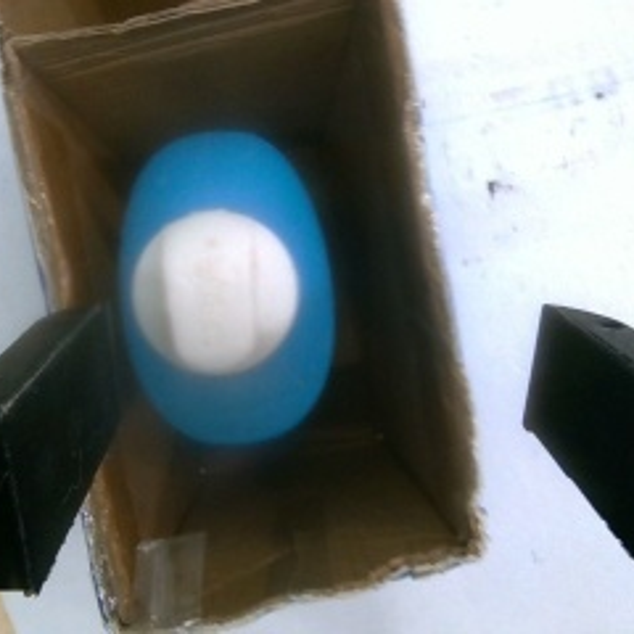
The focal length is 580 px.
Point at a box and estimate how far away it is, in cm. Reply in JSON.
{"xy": [426, 318], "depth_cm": 14.7}
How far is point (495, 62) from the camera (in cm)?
30.4
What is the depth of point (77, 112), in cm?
18.0
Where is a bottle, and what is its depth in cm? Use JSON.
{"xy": [225, 286], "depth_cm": 10.3}
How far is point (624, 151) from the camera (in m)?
0.301
